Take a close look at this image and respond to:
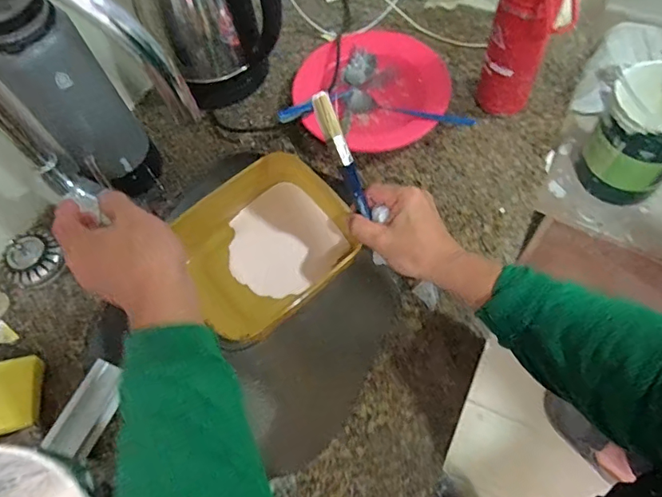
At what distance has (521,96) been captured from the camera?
64.8cm

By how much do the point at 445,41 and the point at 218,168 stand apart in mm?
412

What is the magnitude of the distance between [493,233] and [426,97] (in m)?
0.226

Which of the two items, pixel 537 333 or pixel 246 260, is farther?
pixel 246 260

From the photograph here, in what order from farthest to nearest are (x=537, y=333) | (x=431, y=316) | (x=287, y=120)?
1. (x=287, y=120)
2. (x=431, y=316)
3. (x=537, y=333)

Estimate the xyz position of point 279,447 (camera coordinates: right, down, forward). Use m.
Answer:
(-0.073, 0.286, 0.698)

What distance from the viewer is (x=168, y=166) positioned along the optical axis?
28.03 inches

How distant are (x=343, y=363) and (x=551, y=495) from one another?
3.089ft

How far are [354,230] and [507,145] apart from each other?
292 millimetres

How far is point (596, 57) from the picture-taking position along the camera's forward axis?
1128 millimetres

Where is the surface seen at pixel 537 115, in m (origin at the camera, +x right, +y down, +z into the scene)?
(0.296, -0.191, 0.679)

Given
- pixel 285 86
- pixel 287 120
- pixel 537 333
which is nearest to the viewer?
pixel 537 333

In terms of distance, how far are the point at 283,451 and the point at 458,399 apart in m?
0.296

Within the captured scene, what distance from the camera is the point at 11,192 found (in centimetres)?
63.7

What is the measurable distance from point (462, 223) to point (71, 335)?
19.96 inches

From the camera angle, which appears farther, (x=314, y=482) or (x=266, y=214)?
(x=266, y=214)

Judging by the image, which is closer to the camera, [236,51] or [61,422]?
[61,422]

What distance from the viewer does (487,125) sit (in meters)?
0.685

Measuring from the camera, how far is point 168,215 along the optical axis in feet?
2.255

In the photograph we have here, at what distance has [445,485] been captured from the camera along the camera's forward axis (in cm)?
127.2

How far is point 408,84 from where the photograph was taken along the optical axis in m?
0.706

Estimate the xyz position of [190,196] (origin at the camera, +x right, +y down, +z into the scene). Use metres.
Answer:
(-0.198, -0.073, 0.696)

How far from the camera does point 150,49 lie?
357mm
